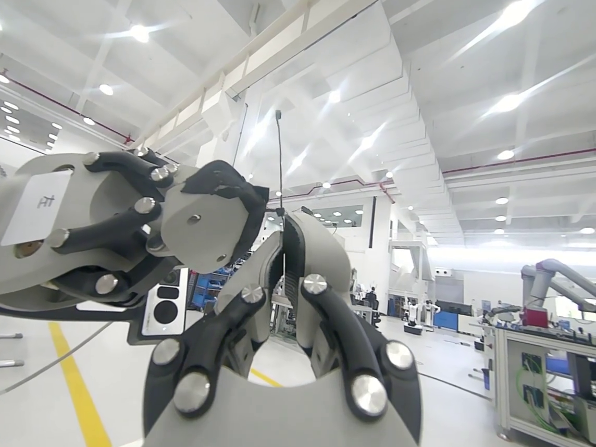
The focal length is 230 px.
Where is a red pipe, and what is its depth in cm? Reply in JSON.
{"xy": [127, 136], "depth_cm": 607.1}
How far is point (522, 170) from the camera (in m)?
4.419
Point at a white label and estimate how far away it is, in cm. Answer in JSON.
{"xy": [32, 222], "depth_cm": 10.0}
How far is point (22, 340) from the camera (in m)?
2.219
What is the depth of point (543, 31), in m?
2.523
